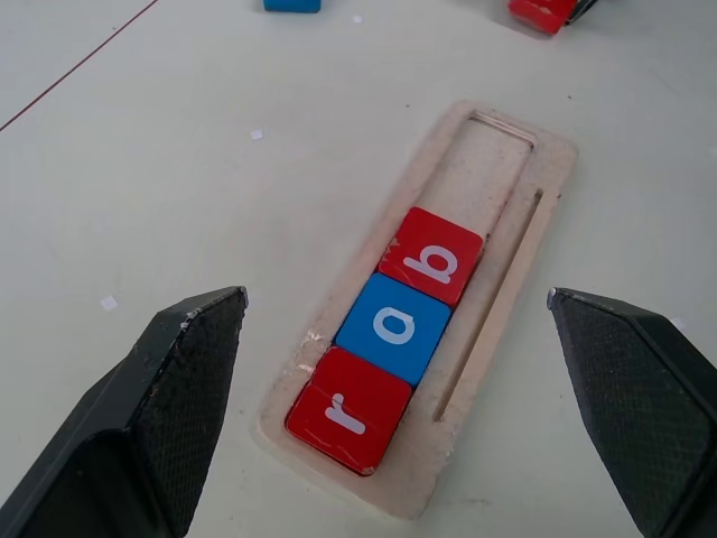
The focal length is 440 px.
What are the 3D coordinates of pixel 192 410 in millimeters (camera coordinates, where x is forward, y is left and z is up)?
(72, 27, -23)

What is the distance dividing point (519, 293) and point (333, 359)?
72 mm

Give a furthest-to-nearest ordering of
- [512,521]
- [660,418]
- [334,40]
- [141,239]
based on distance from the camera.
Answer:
[334,40]
[141,239]
[512,521]
[660,418]

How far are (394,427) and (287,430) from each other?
0.110 feet

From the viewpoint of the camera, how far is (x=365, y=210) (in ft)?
0.57

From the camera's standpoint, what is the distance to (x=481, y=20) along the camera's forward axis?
22.4 centimetres

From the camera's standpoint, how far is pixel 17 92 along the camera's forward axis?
190 millimetres

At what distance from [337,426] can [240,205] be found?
91 millimetres

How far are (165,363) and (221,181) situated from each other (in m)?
0.12

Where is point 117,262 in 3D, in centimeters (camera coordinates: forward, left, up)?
(15.9, 8.7, 0.3)

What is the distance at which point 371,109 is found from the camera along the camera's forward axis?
7.64 inches

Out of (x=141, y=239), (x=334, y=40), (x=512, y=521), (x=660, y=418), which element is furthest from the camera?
(x=334, y=40)

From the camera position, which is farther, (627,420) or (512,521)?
(512,521)

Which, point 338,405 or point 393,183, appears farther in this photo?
point 393,183

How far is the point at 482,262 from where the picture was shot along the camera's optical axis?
16.5 cm

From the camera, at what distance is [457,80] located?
20.5 centimetres

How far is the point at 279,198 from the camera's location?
0.17 meters

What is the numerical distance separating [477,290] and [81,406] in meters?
0.13

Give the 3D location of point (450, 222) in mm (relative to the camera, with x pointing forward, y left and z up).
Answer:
(166, -36, 18)

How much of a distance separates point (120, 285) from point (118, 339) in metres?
0.02

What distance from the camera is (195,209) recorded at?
0.558 feet

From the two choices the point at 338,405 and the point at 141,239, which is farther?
the point at 141,239

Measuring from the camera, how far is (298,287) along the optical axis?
0.520 feet
